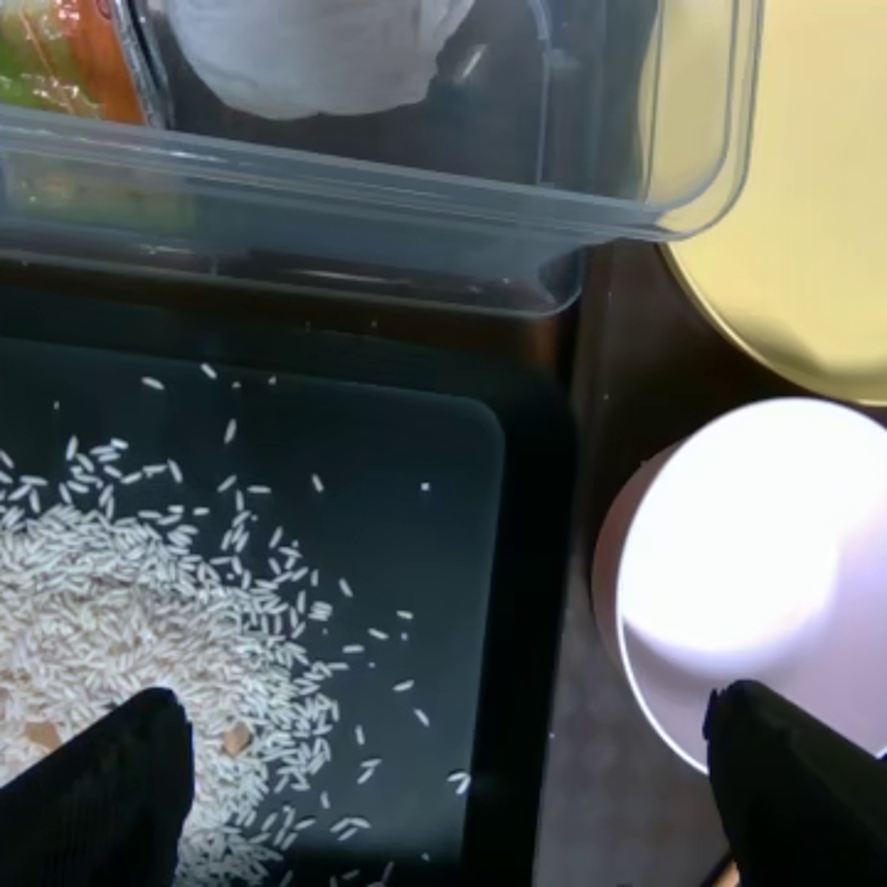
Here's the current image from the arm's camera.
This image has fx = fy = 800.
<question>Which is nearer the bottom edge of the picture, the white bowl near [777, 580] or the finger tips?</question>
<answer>The finger tips are nearer the bottom of the picture than the white bowl near [777, 580].</answer>
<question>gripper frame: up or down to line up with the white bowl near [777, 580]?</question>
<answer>You'd move down.</answer>
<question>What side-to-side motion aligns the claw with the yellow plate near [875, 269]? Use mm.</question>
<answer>165 millimetres right, more or less.</answer>
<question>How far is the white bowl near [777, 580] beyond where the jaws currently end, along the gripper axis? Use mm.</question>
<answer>That'd be 166 millimetres.</answer>
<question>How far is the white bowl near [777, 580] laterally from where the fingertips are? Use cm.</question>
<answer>12.1 centimetres right, more or less.</answer>
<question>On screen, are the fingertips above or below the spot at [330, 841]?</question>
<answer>In the image, the fingertips are above the spot at [330, 841].</answer>
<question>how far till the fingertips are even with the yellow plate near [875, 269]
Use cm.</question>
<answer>Around 23.0 centimetres forward.</answer>
